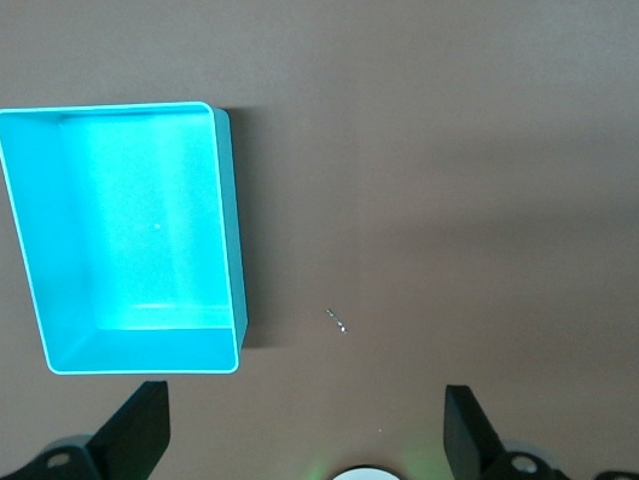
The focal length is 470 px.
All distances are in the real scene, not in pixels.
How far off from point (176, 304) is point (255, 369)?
0.450 ft

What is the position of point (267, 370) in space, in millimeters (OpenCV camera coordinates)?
(-70, 177, 640)

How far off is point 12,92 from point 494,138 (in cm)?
56.4

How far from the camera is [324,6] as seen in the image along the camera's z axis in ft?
1.661

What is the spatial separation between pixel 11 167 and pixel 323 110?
13.14 inches

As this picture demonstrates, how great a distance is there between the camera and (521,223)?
567 mm

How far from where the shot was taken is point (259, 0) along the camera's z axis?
508 mm

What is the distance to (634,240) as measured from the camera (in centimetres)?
56.7

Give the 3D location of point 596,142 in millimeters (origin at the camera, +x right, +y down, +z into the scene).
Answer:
(326, -115, 535)

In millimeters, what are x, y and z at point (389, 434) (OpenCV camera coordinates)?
(99, 275, 659)

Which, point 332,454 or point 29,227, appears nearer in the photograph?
point 29,227

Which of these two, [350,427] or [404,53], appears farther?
[350,427]

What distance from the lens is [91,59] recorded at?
1.759 feet

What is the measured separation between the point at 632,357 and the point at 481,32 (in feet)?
1.540

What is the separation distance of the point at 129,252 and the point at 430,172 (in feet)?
1.286

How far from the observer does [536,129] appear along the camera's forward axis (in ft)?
1.751

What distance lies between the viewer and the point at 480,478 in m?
0.107

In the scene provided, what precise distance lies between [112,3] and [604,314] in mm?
705

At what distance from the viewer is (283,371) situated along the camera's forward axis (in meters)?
0.640

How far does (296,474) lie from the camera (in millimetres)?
687

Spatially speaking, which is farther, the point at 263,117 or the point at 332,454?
the point at 332,454
